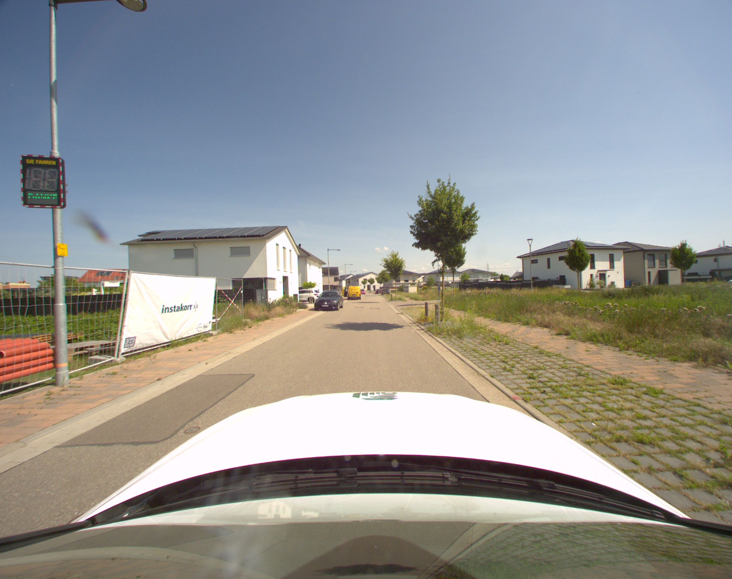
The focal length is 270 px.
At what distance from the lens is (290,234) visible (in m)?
27.1

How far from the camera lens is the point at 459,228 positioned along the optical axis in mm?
9907

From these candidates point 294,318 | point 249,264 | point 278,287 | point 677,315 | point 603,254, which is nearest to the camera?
point 677,315

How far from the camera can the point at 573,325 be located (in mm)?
7559

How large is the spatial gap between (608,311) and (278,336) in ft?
35.2

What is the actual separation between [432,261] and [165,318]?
891cm

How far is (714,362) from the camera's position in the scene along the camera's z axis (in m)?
4.44

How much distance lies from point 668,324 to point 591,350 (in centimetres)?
192

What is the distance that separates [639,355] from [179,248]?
26417 millimetres

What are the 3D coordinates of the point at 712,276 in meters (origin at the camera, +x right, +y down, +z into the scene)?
(70.74, -2.37, 56.70)

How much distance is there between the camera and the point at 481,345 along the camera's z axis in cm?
687

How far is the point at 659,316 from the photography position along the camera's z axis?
6234 millimetres

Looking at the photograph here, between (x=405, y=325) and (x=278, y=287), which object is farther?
(x=278, y=287)

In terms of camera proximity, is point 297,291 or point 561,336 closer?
point 561,336

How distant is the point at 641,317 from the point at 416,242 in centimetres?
705

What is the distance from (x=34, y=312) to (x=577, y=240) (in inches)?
1827

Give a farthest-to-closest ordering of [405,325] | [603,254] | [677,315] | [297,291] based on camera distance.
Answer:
[603,254], [297,291], [405,325], [677,315]

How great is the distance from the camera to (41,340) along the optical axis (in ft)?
14.9

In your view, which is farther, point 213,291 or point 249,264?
point 249,264

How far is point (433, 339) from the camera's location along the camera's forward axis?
26.8 ft

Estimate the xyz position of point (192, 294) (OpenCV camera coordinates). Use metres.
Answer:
(-5.24, 0.20, 8.04)

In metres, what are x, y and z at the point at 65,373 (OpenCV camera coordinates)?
(-5.86, 1.62, 5.24)

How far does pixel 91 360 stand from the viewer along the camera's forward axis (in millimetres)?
5676
